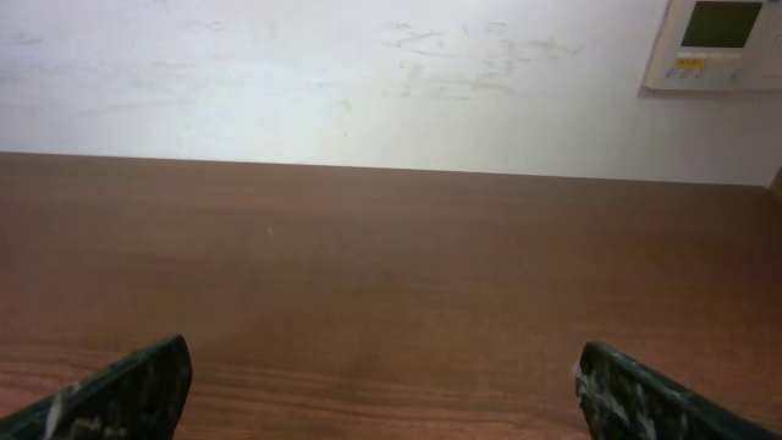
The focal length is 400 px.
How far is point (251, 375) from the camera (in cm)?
29.0
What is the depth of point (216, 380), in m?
0.28
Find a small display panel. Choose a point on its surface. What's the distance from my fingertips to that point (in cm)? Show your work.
Where the fingertips would meet: pixel (386, 364), depth ≈ 9.5 cm
Small display panel: pixel (720, 43), depth ≈ 50.2 cm
Forward = object depth − fingertip depth = 50.2 − 9.5 = 40.7 cm
Right of the fingertips ≈ 42.5 cm
Down from the fingertips ≈ -25.8 cm
Straight-line distance = √(forward² + right² + down²) = √(40.7² + 42.5² + (-25.8)²) = 64.3 cm
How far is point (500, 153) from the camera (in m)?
0.60
